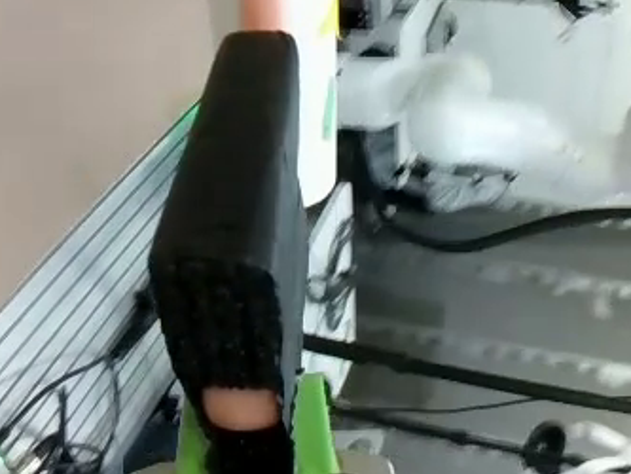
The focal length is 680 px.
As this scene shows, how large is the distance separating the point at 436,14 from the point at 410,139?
190.5 cm

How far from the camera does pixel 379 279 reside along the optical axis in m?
3.831

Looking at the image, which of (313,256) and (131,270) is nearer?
(131,270)

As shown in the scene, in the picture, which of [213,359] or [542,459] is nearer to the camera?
[213,359]

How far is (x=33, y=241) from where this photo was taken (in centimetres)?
47.5

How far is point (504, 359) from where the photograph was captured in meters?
3.422

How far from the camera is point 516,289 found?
377.0 centimetres

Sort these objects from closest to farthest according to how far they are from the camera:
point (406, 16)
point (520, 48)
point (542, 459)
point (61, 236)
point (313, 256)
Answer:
1. point (61, 236)
2. point (313, 256)
3. point (542, 459)
4. point (406, 16)
5. point (520, 48)

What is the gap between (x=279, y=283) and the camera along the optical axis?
0.111m

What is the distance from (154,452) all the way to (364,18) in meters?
1.688

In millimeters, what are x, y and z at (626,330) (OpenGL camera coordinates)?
(1742, -513, -3541)

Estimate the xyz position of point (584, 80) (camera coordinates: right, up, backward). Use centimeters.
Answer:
(153.8, 88.3, -363.1)

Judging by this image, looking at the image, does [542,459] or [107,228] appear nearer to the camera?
[107,228]

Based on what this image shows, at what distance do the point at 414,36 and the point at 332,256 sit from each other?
1.283m

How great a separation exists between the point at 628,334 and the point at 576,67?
150.9 centimetres

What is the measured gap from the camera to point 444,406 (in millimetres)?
3281

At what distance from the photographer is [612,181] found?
913 millimetres

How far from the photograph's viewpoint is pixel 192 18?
2.116ft

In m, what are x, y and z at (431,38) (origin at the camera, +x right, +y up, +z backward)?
(0.466, 0.783, -2.616)

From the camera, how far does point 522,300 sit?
3.709m

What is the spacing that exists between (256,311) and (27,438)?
686mm

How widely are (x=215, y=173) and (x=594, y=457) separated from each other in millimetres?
1636

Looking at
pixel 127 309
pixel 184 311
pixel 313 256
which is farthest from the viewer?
pixel 313 256
